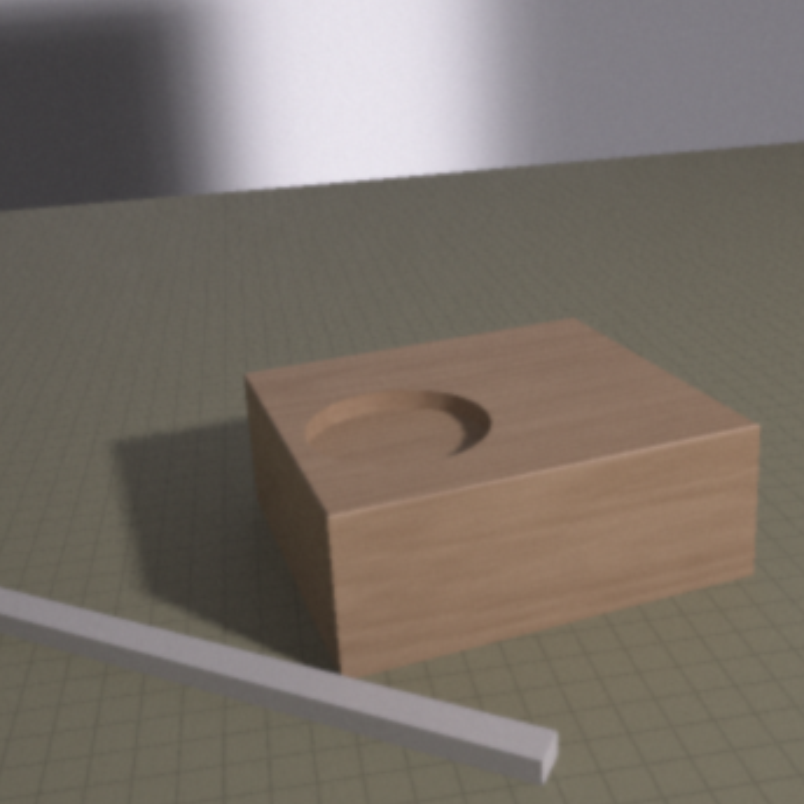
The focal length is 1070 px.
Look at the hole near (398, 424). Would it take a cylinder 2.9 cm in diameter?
yes
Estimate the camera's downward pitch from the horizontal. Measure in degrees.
22
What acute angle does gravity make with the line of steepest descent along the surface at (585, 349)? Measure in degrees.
90
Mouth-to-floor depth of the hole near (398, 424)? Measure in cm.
0.6
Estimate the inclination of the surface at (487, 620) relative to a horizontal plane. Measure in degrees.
90
